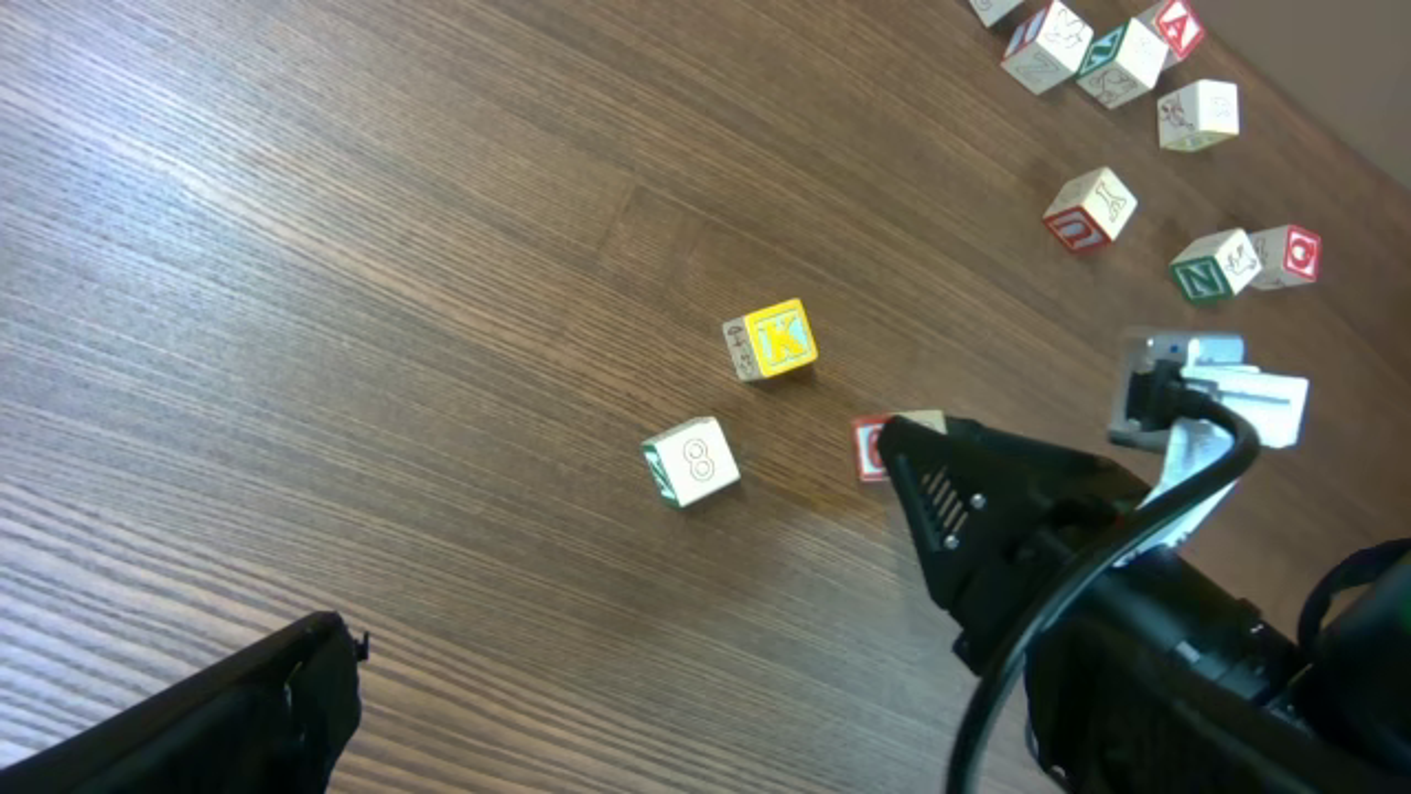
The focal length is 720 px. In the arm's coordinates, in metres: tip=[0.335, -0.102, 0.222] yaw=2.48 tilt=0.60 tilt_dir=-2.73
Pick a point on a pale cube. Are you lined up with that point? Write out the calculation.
Pale cube: at (688, 453)
Going straight down, the gripper lands at: (538, 505)
Offset right in the picture ≈ 0.059 m
Offset up in the picture ≈ 0.024 m
Picture right, in the arm's axes = (cos(yaw), sin(yaw)) = (cos(2.48), sin(2.48)) = (-0.789, 0.614)
Picture up, in the arm's axes = (-sin(yaw), cos(yaw)) = (-0.614, -0.789)
Move = offset right × picture right + offset up × picture up = 0.059 × (-0.789, 0.614) + 0.024 × (-0.614, -0.789) = (-0.061, 0.017) m
Target = tip + move = (0.335, -0.102) + (-0.061, 0.017) = (0.274, -0.085) m
Length of the move = √((-0.061)² + 0.017²) = 0.063 m
Lined up (within 0.02 m)? 0.063 ≥ 0.02, so no
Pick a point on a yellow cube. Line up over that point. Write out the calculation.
Yellow cube: at (766, 334)
Going straight down, the gripper lands at: (538, 505)
Offset right in the picture ≈ 0.094 m
Offset up in the picture ≈ 0.077 m
Picture right, in the arm's axes = (cos(yaw), sin(yaw)) = (cos(2.48), sin(2.48)) = (-0.789, 0.614)
Picture up, in the arm's axes = (-sin(yaw), cos(yaw)) = (-0.614, -0.789)
Move = offset right × picture right + offset up × picture up = 0.094 × (-0.789, 0.614) + 0.077 × (-0.614, -0.789) = (-0.121, -0.003) m
Target = tip + move = (0.335, -0.102) + (-0.121, -0.003) = (0.214, -0.105) m
Length of the move = √((-0.121)² + (-0.003)²) = 0.121 m
Lined up before moving (within 0.02 m)? 0.121 ≥ 0.02, so no
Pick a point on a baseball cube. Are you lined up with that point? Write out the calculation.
Baseball cube: at (1090, 210)
Going straight down, the gripper lands at: (538, 505)
Offset right in the picture ≈ 0.281 m
Offset up in the picture ≈ 0.155 m
Picture right, in the arm's axes = (cos(yaw), sin(yaw)) = (cos(2.48), sin(2.48)) = (-0.789, 0.614)
Picture up, in the arm's axes = (-sin(yaw), cos(yaw)) = (-0.614, -0.789)
Move = offset right × picture right + offset up × picture up = 0.281 × (-0.789, 0.614) + 0.155 × (-0.614, -0.789) = (-0.317, 0.050) m
Target = tip + move = (0.335, -0.102) + (-0.317, 0.050) = (0.018, -0.052) m
Length of the move = √((-0.317)² + 0.050²) = 0.321 m
Lined up (within 0.02 m)? 0.321 ≥ 0.02, so no
